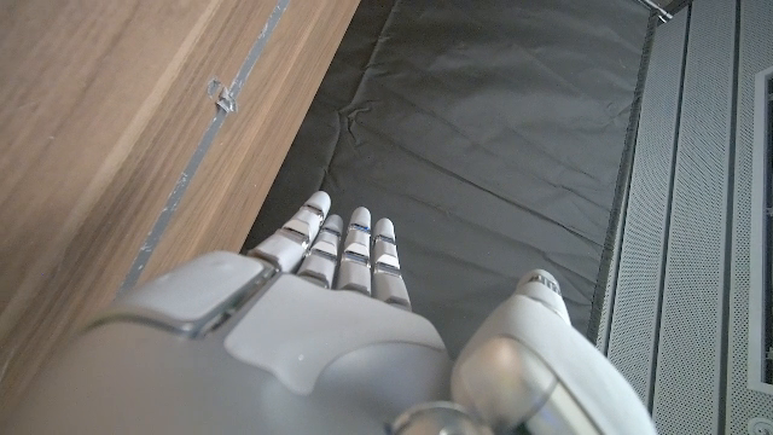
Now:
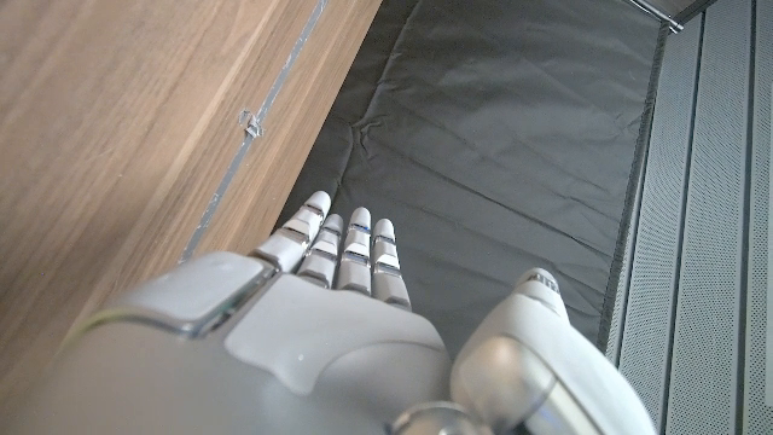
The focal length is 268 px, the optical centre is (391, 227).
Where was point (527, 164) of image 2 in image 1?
[519, 153]
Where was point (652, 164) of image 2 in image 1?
[640, 156]
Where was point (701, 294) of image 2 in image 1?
[686, 282]
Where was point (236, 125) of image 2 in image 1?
[204, 95]
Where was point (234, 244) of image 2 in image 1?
[211, 232]
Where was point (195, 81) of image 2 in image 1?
[146, 34]
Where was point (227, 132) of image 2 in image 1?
[194, 102]
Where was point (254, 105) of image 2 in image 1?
[225, 76]
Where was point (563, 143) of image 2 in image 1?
[555, 131]
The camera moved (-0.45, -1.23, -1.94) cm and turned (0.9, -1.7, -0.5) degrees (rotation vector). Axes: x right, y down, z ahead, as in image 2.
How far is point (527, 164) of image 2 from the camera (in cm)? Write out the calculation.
In image 1: (519, 153)
Lens distortion: small
Without the rotation = (519, 153) rotated by (-0.9, 1.7, 0.5) degrees = (529, 158)
Shift in y = 158 - 164 = -6 px, too small to triangulate
Depth ≈ 70.7 cm
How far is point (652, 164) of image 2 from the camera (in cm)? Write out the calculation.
In image 1: (640, 156)
Lens distortion: small
Without the rotation = (640, 156) rotated by (-0.9, 1.7, 0.5) degrees = (655, 161)
Shift in x = 655 - 652 = 3 px, too small to triangulate
Depth ≈ 150.3 cm
